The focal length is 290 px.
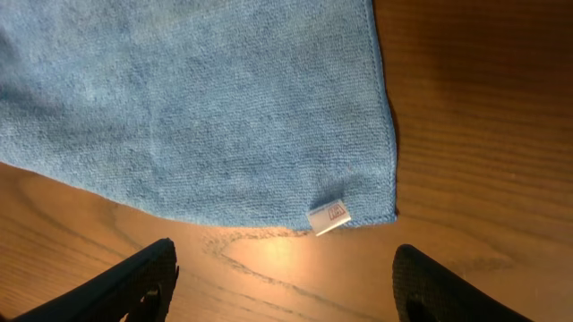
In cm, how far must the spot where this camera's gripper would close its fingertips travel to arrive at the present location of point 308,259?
10.6

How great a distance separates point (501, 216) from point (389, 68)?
101mm

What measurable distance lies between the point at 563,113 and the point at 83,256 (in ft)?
1.13

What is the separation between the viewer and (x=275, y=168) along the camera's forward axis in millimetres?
183

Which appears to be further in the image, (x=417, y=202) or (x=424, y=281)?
(x=417, y=202)

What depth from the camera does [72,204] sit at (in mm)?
236

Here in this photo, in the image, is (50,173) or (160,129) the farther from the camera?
(50,173)

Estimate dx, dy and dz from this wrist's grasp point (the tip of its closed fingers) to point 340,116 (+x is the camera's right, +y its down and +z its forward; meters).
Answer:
(0.032, -0.059, 0.071)

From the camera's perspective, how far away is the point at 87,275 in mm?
254

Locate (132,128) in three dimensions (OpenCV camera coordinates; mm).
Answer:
(-106, -22, 203)

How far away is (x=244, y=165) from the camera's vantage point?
188 mm

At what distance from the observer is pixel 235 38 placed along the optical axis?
6.66 inches

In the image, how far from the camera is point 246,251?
0.20 metres

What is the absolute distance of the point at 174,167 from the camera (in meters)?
0.20

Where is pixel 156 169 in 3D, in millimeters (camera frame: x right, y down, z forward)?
(-91, 7, 206)

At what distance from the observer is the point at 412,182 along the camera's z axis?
0.17 m

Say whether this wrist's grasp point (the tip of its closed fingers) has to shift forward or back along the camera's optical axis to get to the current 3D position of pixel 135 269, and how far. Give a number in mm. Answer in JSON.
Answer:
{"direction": "back", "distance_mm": 20}

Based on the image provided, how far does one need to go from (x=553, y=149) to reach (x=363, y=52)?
10.6 cm

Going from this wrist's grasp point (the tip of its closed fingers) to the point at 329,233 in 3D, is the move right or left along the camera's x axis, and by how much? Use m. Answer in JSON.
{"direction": "right", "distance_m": 0.029}

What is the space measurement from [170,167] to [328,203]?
0.365 feet

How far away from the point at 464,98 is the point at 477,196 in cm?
5.4

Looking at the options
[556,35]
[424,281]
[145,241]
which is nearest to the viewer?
[424,281]

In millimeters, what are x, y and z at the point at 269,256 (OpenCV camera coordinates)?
(-10, 67, 201)

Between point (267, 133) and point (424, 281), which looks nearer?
point (424, 281)

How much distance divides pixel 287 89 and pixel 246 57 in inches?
1.22

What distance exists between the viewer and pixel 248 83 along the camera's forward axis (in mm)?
174

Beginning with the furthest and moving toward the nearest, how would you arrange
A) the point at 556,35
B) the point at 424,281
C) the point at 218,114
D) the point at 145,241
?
the point at 145,241
the point at 218,114
the point at 556,35
the point at 424,281
